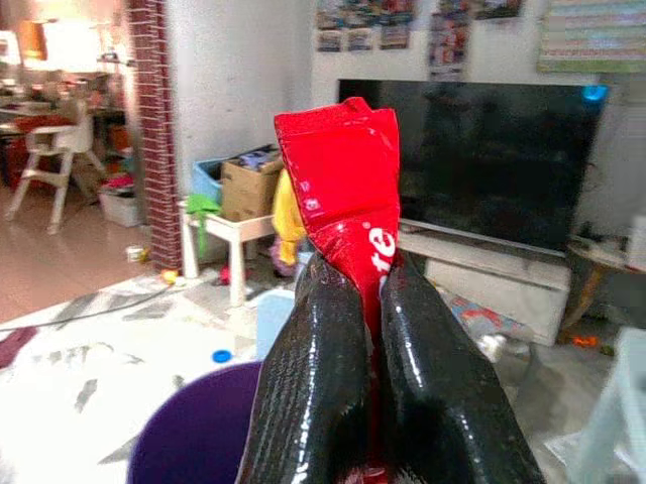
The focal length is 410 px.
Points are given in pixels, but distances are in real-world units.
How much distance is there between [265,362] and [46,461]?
4.389ft

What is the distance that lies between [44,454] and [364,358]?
1.370 metres

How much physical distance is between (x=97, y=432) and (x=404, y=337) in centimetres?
136.4

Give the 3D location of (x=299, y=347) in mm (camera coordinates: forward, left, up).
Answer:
(61, 3, -16)

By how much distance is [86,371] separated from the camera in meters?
1.365

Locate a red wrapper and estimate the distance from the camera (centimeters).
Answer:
[348,191], 9.3 centimeters

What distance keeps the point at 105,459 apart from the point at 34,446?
0.677ft

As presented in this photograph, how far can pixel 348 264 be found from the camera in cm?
8.3

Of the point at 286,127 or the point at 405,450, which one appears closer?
the point at 405,450

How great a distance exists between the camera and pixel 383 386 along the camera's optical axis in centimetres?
6.7

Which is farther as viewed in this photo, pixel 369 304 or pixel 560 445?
pixel 560 445

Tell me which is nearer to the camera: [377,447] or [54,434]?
[377,447]

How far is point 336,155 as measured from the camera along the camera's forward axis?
0.316 feet

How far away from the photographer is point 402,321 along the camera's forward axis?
0.215 ft

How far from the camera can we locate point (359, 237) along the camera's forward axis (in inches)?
3.44

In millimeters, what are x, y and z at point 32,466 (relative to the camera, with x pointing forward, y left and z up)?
(1047, 737, -583)

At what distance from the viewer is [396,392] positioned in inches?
2.39

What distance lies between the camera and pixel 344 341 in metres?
0.062
